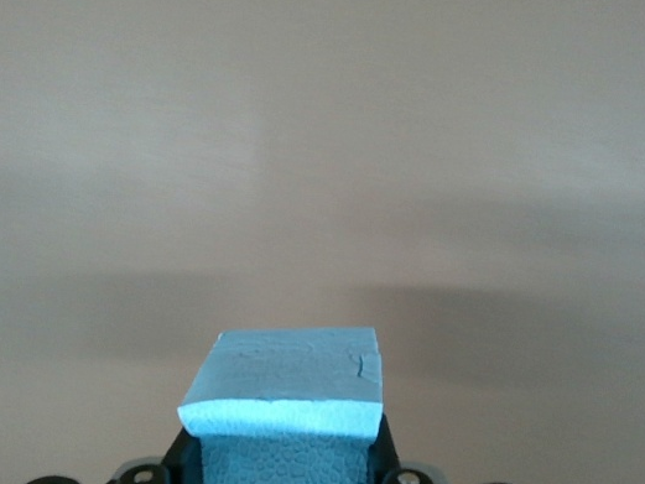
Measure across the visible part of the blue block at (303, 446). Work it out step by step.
Real span: about 4.7 cm
Opposite edges: (202, 446), (368, 446)
Span in the image = 368 - 202 = 166 px
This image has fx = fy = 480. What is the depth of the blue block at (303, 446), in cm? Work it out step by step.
Distance = focal length * real span / span in the image = 480 * 4.7 / 166 = 13.6 cm
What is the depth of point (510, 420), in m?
0.354
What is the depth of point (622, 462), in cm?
35.6
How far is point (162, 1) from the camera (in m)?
0.311
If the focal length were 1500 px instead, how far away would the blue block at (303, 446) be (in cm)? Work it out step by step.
Distance = focal length * real span / span in the image = 1500 * 4.7 / 166 = 42.5 cm
